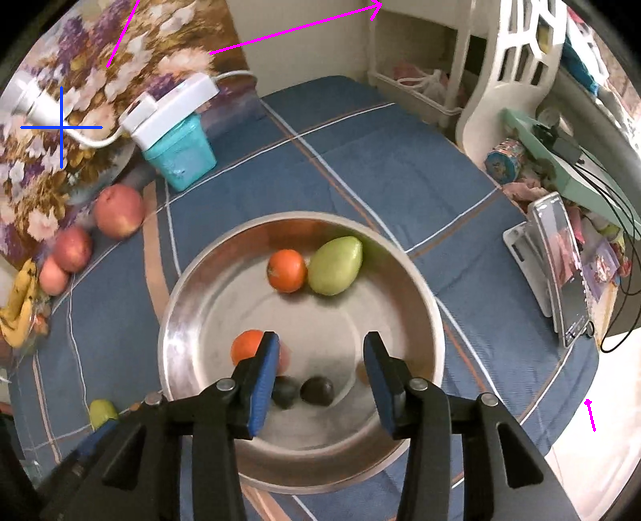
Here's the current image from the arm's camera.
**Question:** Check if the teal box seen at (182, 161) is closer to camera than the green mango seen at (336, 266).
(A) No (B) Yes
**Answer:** A

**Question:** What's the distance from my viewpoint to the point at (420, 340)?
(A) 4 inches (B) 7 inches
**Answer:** B

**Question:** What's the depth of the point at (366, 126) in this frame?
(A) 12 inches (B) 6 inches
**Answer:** A

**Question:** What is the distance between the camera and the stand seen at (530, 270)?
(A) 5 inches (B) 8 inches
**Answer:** B

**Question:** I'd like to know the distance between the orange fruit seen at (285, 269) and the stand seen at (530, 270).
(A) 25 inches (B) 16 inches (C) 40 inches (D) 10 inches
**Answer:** D

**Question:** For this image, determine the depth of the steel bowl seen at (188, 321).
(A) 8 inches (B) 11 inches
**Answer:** A

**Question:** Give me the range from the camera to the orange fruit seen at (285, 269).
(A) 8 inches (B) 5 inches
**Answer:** A

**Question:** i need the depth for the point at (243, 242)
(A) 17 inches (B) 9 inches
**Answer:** B

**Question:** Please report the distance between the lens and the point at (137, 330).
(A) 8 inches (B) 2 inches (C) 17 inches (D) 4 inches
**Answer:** A

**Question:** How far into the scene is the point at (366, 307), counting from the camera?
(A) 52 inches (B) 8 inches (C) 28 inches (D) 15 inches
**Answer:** B

